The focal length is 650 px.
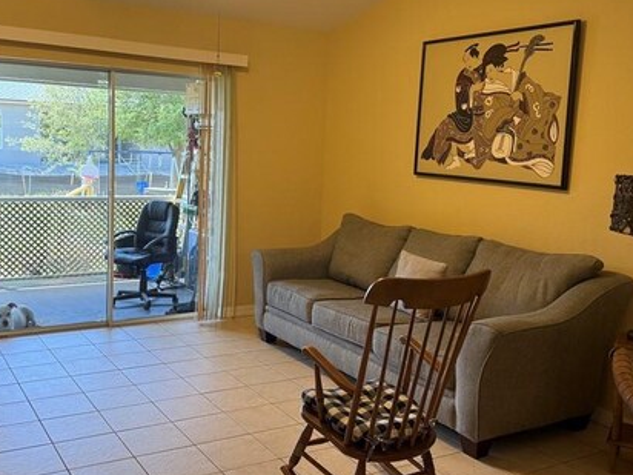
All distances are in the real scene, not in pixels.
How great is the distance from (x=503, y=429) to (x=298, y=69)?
3.46 metres

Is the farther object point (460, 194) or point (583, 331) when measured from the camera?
point (460, 194)

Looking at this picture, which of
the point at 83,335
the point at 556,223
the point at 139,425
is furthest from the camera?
the point at 83,335

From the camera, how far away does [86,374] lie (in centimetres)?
392

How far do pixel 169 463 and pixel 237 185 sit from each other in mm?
2779

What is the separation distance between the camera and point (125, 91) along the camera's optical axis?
4826mm

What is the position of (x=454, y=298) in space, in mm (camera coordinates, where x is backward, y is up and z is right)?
(-2318, -211, 475)

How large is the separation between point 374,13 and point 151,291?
2879 mm

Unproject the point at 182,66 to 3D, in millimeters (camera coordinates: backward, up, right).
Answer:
(-4933, 1327, -1046)

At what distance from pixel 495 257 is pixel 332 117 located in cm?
227

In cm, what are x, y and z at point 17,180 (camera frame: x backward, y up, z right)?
(-454, 41, -216)

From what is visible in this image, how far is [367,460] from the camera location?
2.40 m

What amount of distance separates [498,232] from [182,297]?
2618 mm

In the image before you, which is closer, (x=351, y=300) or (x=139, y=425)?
(x=139, y=425)

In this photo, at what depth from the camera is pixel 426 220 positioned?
4734 millimetres

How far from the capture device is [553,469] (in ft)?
10.2

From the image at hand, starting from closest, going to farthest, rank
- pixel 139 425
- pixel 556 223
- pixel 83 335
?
pixel 139 425, pixel 556 223, pixel 83 335

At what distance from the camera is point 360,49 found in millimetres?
5269

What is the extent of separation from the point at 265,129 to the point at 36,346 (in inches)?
95.8

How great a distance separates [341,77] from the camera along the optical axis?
5.48 m

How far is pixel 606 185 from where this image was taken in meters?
3.62

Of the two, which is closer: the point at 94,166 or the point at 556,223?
the point at 556,223

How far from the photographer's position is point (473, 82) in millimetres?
4232
